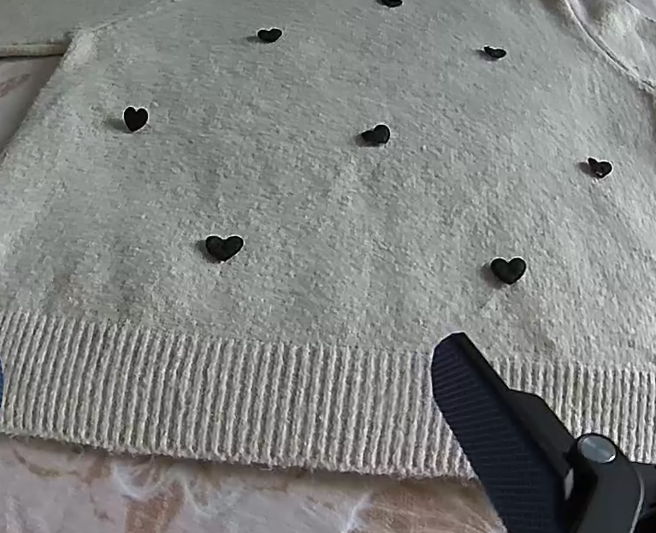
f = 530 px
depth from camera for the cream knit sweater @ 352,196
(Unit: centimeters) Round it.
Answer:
31
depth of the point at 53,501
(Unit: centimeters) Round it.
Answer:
21
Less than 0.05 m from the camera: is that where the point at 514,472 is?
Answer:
No.
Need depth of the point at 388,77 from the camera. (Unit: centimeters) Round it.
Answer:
38
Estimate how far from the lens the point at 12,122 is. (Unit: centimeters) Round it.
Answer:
34
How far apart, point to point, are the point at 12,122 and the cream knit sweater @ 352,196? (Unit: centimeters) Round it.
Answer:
26
